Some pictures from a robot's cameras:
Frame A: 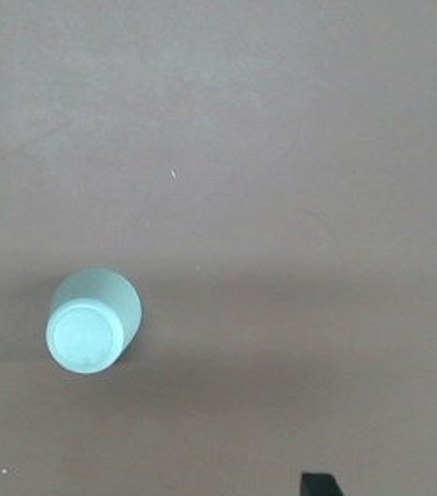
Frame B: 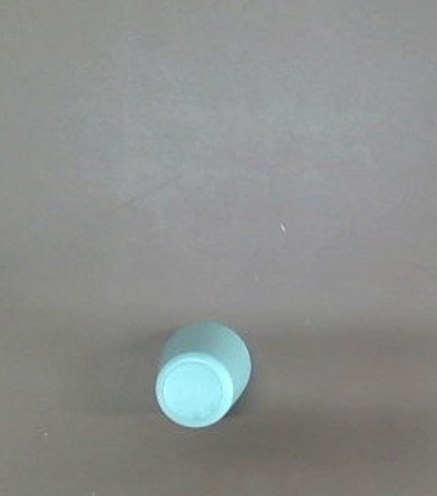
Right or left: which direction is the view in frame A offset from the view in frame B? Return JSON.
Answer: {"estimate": "right"}
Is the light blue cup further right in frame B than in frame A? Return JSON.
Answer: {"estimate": "yes"}
